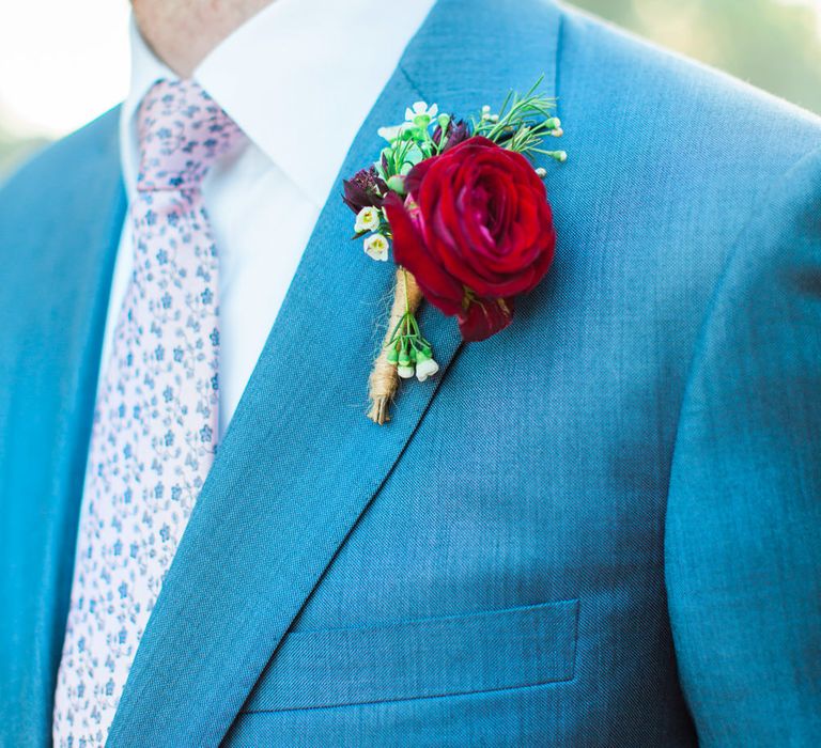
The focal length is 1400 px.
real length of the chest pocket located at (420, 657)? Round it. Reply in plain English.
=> 10 centimeters or so.
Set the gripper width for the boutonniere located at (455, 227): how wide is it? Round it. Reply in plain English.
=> 7 centimeters or so.
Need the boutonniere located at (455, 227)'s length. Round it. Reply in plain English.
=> Maybe 11 centimeters.
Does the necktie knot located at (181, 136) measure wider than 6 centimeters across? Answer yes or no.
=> no
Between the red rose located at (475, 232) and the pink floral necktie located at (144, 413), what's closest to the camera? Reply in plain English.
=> That would be the red rose.
